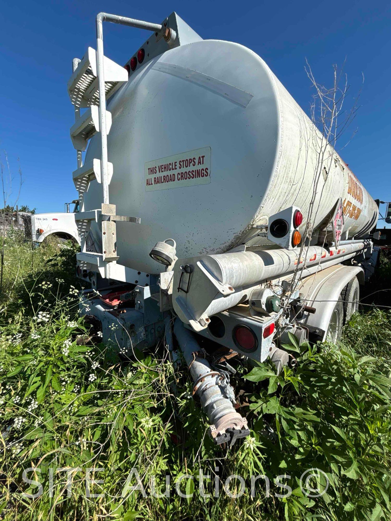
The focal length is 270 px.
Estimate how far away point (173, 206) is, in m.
1.881
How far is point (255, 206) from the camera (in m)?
1.600
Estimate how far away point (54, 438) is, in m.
1.381
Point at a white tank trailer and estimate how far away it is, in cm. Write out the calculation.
Position in the image: (211, 210)
Edges: (130, 19), (277, 369)
Apparent size = √((277 − 130)² + (369 − 19)²) = 380 px
True size ≈ 257.2 cm
Depth = focal length × true size ÷ apparent size = 270 × 257.2 ÷ 380 = 182.7 cm
